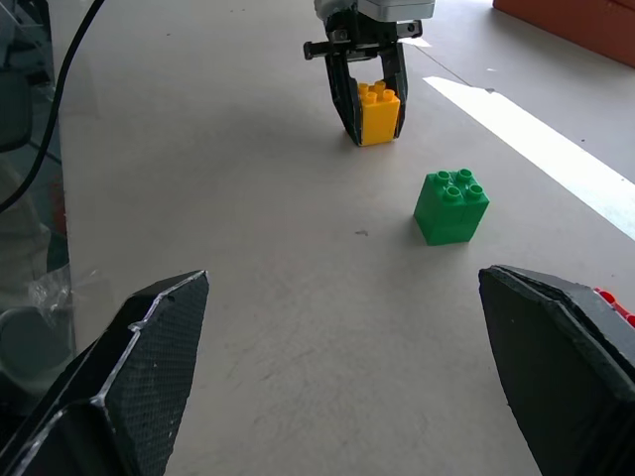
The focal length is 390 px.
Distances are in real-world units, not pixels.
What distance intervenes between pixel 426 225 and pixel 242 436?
164mm

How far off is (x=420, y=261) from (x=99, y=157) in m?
0.25

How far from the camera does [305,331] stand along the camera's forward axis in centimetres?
21.0

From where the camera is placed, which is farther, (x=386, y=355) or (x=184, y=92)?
(x=184, y=92)

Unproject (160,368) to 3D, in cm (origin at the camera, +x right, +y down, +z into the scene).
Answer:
(-2.8, 2.4, 7.1)

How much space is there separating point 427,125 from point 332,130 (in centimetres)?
8.6

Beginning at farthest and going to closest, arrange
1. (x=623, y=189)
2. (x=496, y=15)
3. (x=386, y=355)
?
(x=496, y=15) → (x=623, y=189) → (x=386, y=355)

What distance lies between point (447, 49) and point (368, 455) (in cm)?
45.0

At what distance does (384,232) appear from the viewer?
260 mm

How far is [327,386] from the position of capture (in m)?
0.19

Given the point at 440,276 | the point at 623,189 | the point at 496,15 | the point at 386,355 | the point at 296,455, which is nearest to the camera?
the point at 296,455

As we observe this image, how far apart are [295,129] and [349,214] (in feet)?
0.36

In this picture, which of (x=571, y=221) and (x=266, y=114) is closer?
(x=571, y=221)

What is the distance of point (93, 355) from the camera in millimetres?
62

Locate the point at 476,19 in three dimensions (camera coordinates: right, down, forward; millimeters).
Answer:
(223, -294, 521)

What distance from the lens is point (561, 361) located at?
66 mm

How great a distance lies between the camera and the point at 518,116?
0.36 metres

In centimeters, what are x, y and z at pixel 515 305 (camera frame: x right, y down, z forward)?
(4.2, 1.4, 8.1)

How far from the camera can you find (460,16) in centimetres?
52.8

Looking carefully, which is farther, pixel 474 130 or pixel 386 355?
pixel 474 130

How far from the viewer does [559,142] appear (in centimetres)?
33.9

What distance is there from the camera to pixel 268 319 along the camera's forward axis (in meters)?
0.21

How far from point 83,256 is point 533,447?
0.811 feet
